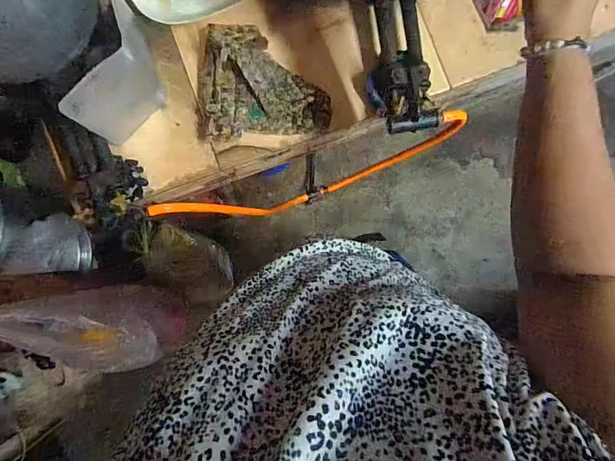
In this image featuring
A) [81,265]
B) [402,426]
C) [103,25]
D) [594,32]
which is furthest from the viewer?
[81,265]

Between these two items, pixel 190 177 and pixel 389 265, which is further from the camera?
pixel 190 177

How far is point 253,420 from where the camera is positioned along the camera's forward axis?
10.55 inches

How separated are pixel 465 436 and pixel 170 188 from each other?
1.864ft

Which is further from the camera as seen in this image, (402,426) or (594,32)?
(594,32)

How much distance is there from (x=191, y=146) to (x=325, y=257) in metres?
0.35

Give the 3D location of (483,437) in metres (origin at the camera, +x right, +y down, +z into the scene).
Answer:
(0.094, 0.110, 0.213)

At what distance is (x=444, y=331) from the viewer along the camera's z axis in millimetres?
287

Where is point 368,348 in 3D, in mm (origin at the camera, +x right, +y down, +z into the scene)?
(42, 82, 277)

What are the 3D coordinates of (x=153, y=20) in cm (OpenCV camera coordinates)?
(-25.8, -35.1, 66.7)

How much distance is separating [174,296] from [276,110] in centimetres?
63.5

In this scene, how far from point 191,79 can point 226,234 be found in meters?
0.72

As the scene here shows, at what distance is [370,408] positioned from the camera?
0.26 m

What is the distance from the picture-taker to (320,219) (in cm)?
140.4

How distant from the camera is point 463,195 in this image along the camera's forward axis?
4.617 ft

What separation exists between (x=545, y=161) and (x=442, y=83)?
13.89 inches

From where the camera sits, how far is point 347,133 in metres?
0.69

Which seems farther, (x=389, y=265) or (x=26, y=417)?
(x=26, y=417)

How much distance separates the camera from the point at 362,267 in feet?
1.37

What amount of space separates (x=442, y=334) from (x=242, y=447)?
0.15 meters

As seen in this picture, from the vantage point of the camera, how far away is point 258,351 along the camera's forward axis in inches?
12.24

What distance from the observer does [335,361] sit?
10.67 inches

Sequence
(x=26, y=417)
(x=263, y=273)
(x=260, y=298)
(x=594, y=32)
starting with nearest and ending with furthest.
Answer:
(x=260, y=298)
(x=263, y=273)
(x=594, y=32)
(x=26, y=417)
